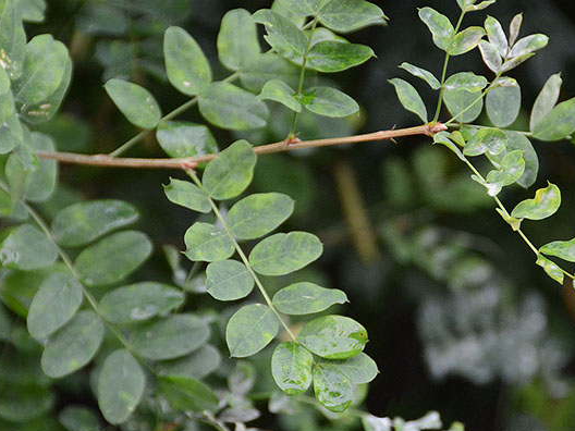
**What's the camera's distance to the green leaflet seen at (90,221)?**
Roughly 36.2 centimetres

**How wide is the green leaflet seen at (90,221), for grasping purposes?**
Roughly 1.3 centimetres

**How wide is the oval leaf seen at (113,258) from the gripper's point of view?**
Roughly 1.5 centimetres

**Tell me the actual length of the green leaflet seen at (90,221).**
Roughly 3.0 centimetres

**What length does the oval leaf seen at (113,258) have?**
Roughly 2.7 centimetres

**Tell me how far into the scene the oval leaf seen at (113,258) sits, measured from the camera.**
Roughly 36.2 centimetres

